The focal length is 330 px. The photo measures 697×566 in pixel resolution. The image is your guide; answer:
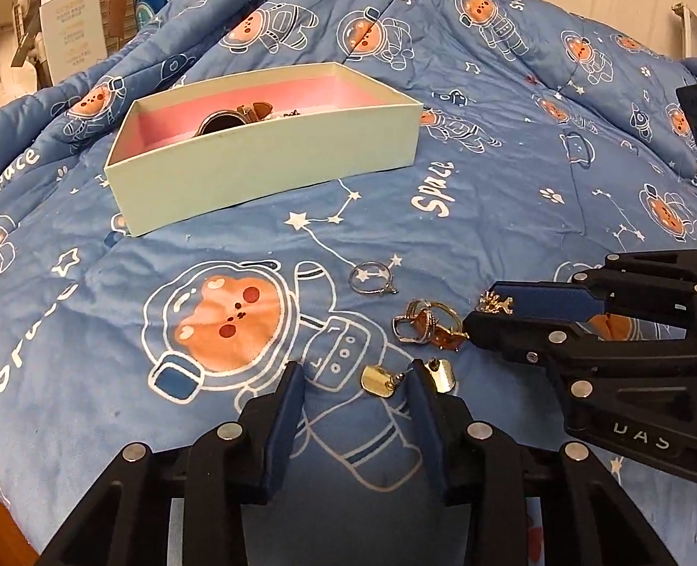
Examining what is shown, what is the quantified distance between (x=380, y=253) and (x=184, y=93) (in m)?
0.24

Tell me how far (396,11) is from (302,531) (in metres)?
0.50

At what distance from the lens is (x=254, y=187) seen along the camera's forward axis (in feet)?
0.61

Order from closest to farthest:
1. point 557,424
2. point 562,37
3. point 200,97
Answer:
point 557,424 < point 200,97 < point 562,37

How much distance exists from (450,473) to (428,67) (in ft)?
1.49

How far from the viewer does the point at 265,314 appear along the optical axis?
0.14 m

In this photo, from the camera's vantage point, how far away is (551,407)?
0.359ft

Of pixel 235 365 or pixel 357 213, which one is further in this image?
pixel 357 213

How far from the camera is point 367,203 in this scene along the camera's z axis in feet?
0.63

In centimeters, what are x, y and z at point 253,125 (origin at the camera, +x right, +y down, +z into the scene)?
(-5.1, -8.4, 15.8)

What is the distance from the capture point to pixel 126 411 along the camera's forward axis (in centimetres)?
9.7

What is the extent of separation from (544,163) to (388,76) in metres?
0.22

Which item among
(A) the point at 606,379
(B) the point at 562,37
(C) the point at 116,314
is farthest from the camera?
(B) the point at 562,37

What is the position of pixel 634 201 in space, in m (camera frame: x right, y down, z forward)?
(0.288, -0.083, 0.235)

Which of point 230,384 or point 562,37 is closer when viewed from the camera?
point 230,384

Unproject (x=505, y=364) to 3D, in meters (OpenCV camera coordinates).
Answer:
(0.065, 0.034, 0.124)

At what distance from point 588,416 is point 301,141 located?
0.613 feet

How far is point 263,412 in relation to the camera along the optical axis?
0.09 m

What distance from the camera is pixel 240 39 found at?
0.956ft

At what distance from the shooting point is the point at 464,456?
0.226ft

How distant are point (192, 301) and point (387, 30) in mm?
402

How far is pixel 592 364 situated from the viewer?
0.08 meters

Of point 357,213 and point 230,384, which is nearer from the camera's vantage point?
point 230,384
